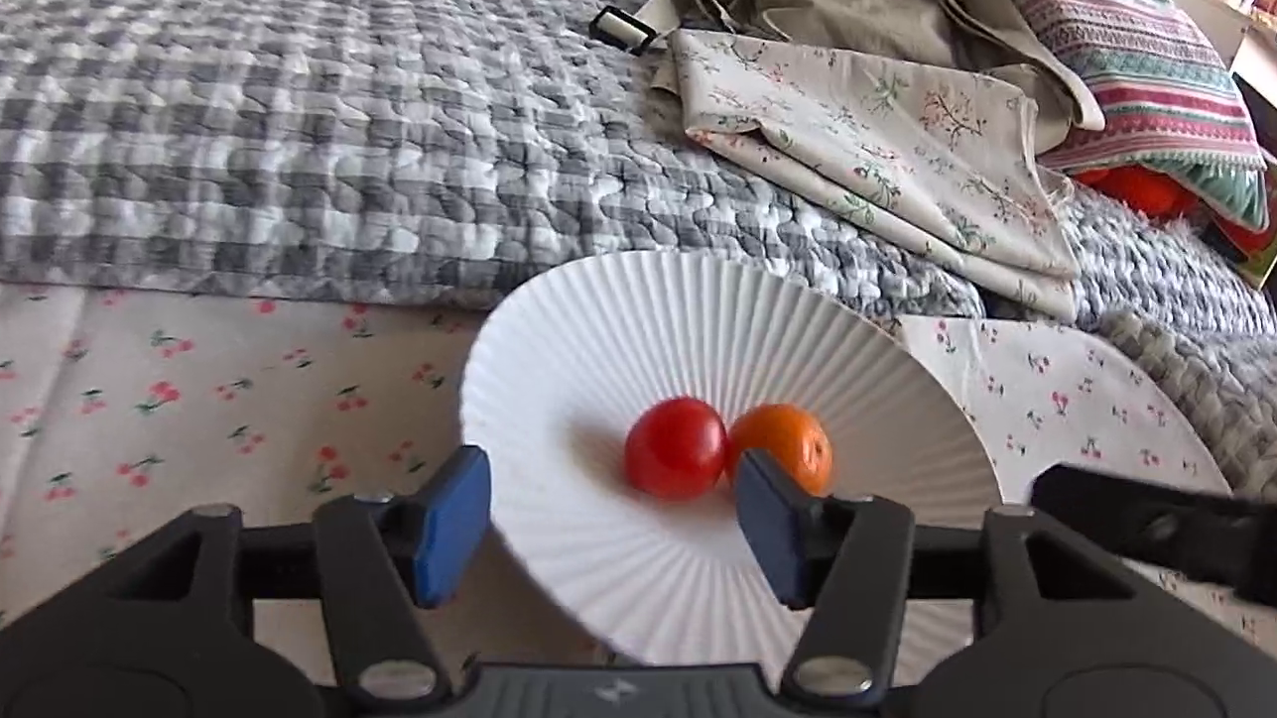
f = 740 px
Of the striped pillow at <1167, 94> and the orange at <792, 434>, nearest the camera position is the orange.
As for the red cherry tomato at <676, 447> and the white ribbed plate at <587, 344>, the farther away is the white ribbed plate.
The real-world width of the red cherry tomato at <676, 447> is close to 3.6 centimeters.
